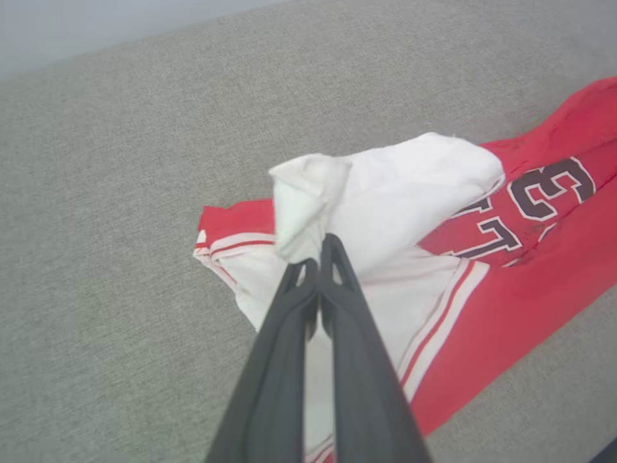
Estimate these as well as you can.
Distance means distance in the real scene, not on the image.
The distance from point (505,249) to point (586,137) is 12.4 centimetres.
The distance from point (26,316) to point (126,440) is 10.3 centimetres.
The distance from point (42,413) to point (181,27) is 35.2 centimetres.
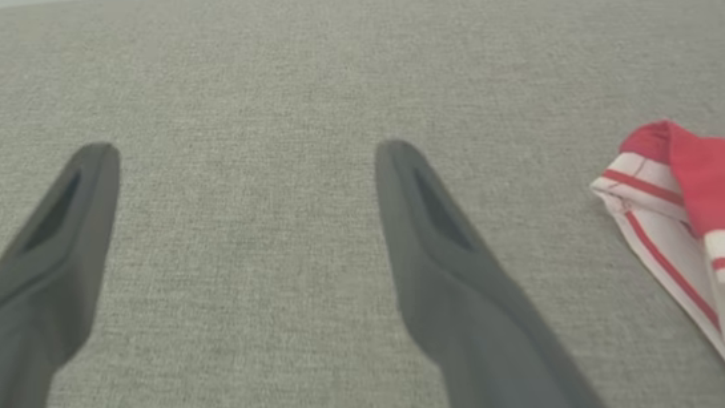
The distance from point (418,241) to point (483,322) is 1.5 centimetres.
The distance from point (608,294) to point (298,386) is 10.9 centimetres.
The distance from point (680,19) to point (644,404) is 25.8 centimetres.
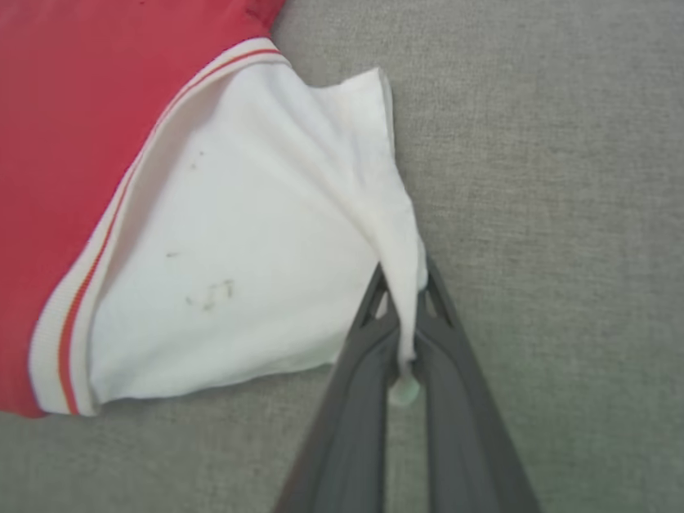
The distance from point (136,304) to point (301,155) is 7.3 centimetres.
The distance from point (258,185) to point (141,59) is 10.9 centimetres.
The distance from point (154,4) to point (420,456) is 24.3 centimetres.
